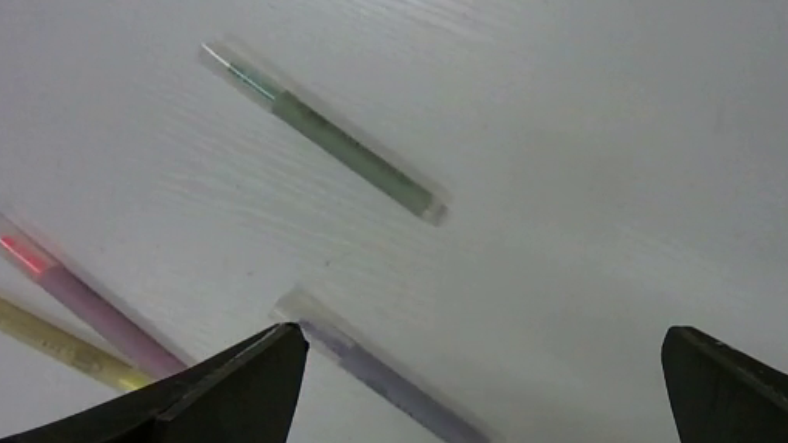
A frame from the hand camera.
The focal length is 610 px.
Q: Which side of centre would the pink pen near x=22, y=250 appear on in a copy of this photo wrongly mirrored left-to-right once, left or right?
A: right
B: left
A: A
Q: Is the pink pen near x=22, y=250's center x pixel coordinate greater than the green pen near x=265, y=90's?
A: no
B: yes
A: A
